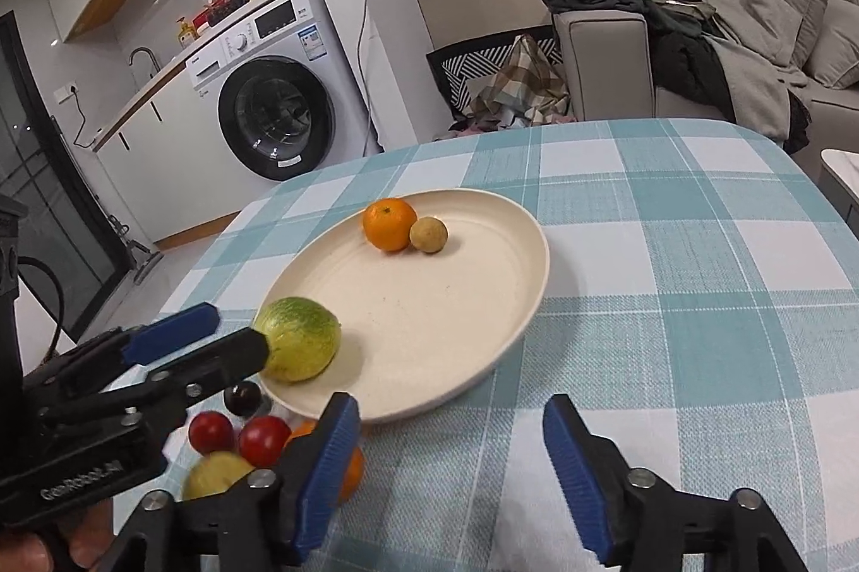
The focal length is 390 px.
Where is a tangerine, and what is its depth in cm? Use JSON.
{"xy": [388, 220], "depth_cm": 27.2}
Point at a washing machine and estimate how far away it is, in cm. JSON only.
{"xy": [269, 52], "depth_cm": 92.0}
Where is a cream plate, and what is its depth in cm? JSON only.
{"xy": [427, 325], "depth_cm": 22.8}
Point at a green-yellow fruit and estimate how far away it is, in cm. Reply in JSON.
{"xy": [300, 331], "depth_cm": 19.5}
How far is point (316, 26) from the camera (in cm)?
86.2
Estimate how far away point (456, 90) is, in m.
1.421
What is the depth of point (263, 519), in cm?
6.3
